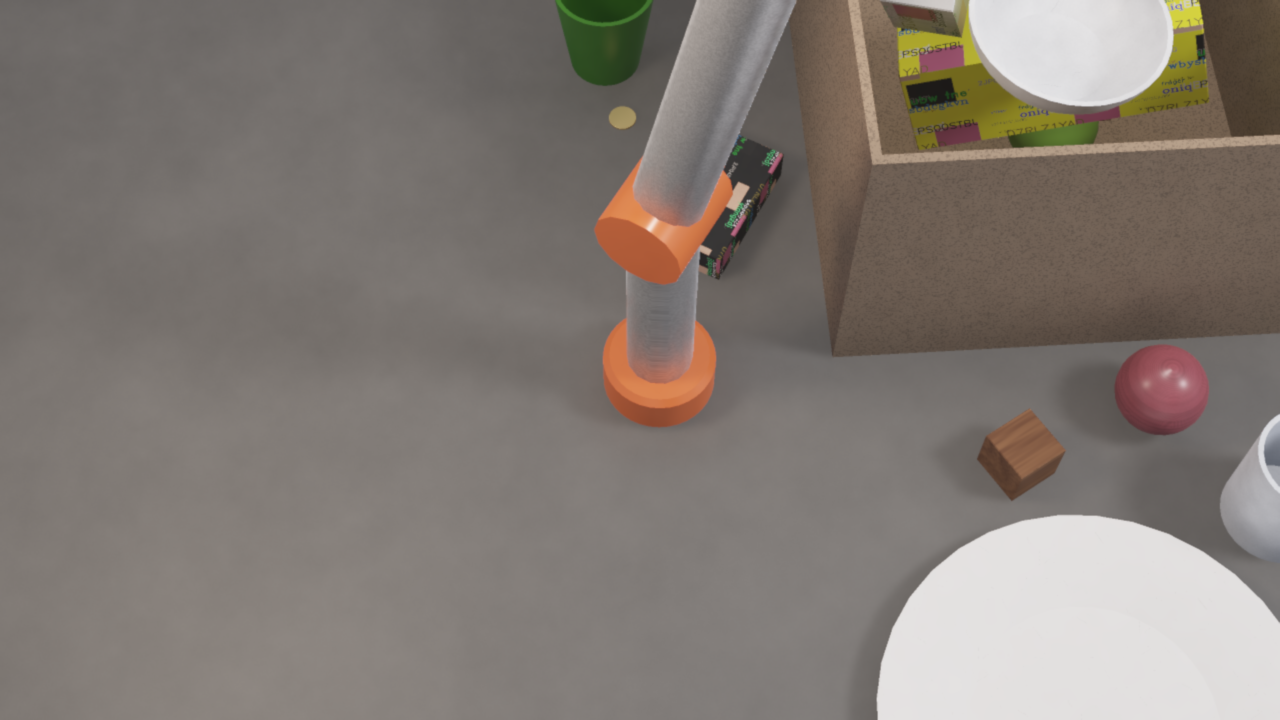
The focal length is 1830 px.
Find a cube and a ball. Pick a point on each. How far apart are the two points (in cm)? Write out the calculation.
Cube: pixel (1020, 454), depth ≈ 111.0 cm
Ball: pixel (1161, 389), depth ≈ 111.1 cm
Gap across the image ≈ 9.5 cm
Depth gap = 111.1 - 111.0 = 0.1 cm
Total distance = √(gap across the image² + depth gap²) = √(9.5² + 0.1²) = 9.5 cm
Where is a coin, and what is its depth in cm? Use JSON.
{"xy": [622, 118], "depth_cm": 126.6}
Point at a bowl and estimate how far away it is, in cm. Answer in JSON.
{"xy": [1072, 49], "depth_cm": 111.3}
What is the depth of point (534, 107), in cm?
127.3
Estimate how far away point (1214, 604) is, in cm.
108.8
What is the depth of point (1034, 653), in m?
1.08
